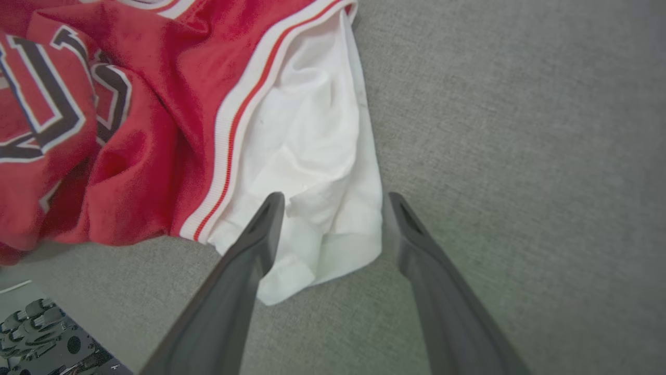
### Camera-to-spot at (513, 103) range? Round it.
Around 13 cm.

### Say the depth of the spot at (360, 62). Round it.
Around 14 cm.

### which is deeper the spot at (502, 62) or the spot at (100, 153)
The spot at (502, 62).

### What depth would a depth sensor at the camera report for the spot at (368, 193)? Round it.
Around 12 cm.

### Camera-to-spot at (355, 186) range? Round it.
Around 12 cm.

